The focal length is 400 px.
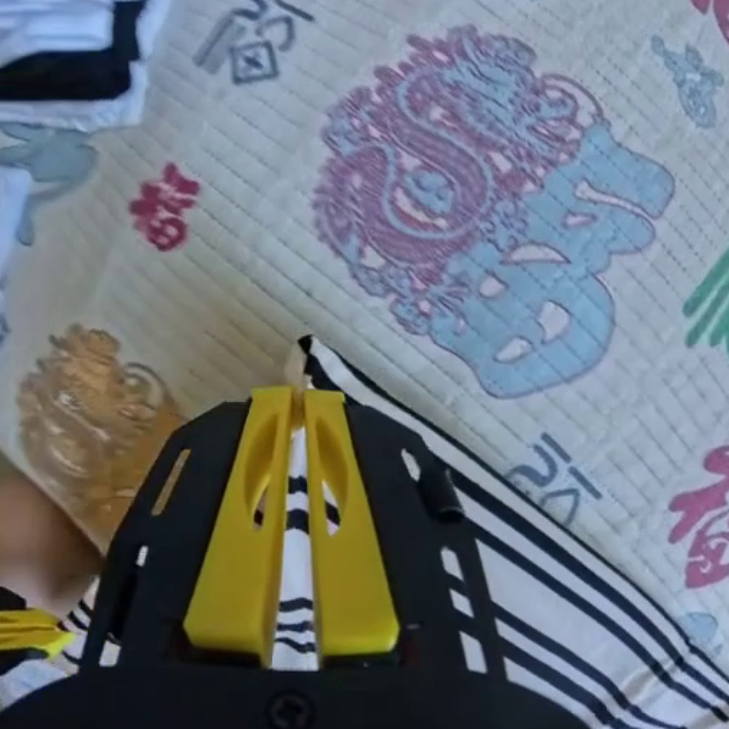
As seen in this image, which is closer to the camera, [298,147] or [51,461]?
[298,147]

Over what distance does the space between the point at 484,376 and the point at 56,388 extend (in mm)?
267

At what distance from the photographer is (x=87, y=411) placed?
222 millimetres

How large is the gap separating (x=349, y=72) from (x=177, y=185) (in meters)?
0.106

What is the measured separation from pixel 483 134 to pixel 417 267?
7.2cm

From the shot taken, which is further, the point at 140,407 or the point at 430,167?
the point at 140,407

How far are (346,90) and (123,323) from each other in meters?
0.177

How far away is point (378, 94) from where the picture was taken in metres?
0.174

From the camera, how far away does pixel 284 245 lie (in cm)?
19.2

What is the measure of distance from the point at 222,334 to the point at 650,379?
22.2 centimetres

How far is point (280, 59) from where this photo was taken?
175 mm

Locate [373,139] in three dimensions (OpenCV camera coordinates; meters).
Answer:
(0.007, -0.107, 0.178)

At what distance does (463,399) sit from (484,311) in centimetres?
4.3

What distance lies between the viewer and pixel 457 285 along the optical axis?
18.5 cm

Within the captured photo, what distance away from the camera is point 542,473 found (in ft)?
0.634

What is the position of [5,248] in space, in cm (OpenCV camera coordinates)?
(-25.3, -9.2, 21.0)

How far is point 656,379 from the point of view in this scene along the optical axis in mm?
178

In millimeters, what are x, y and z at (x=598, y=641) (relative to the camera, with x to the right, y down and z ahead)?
(161, 172, 202)

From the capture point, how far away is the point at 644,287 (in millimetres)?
173

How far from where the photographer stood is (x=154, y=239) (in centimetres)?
19.9

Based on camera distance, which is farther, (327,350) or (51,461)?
(51,461)
